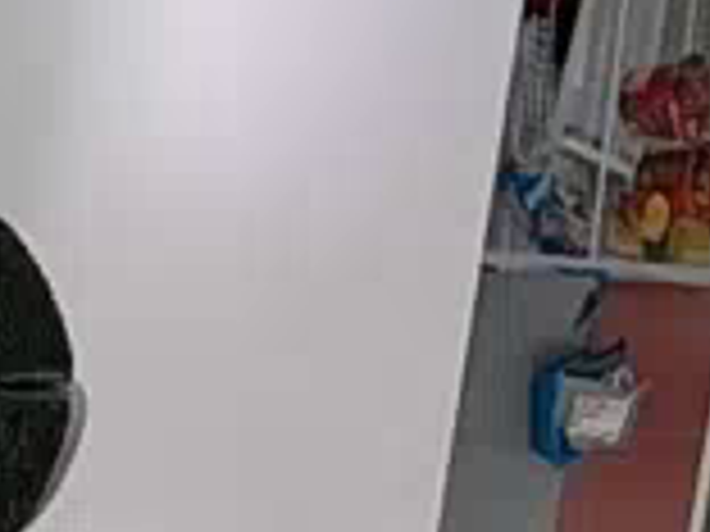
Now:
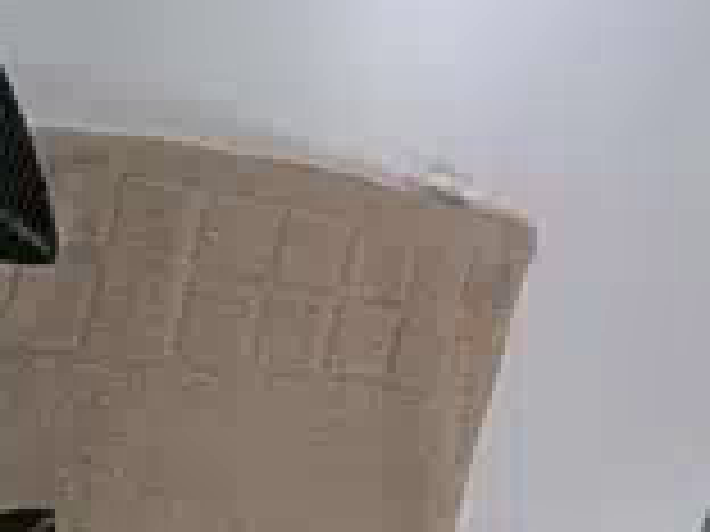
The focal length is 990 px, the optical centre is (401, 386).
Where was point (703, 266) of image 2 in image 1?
[398, 205]
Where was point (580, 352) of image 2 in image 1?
[293, 280]
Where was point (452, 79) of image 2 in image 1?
[123, 38]
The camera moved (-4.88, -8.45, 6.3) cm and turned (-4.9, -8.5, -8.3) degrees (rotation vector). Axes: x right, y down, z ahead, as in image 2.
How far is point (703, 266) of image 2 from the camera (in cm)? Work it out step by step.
Match in image 1: (398, 205)
Lens distortion: small
Corrected for the turn = (398, 205) rotated by (4.9, 8.5, 8.3) degrees = (580, 125)
Shift in y = 125 - 266 = -141 px
Pixels from centre = 125 - 386 = -261 px
Depth = (focal length · move down - pixels from centre · move ahead) / shift = (990 · (-8.45) - (-261) · 6.3) / (-141) = (-8365.5 - (-1644.3)) / (-141) = -6721.2 / (-141) = 47.7 cm
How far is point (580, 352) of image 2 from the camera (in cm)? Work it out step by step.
Match in image 1: (293, 280)
Lens distortion: small
Corrected for the turn = (293, 280) rotated by (4.9, 8.5, 8.3) degrees = (462, 190)
Shift in y = 190 - 352 = -162 px
Pixels from centre = 190 - 386 = -196 px
Depth = (focal length · move down - pixels from centre · move ahead) / shift = (990 · (-8.45) - (-196) · 6.3) / (-162) = (-8365.5 - (-1234.8)) / (-162) = -7130.7 / (-162) = 44.0 cm
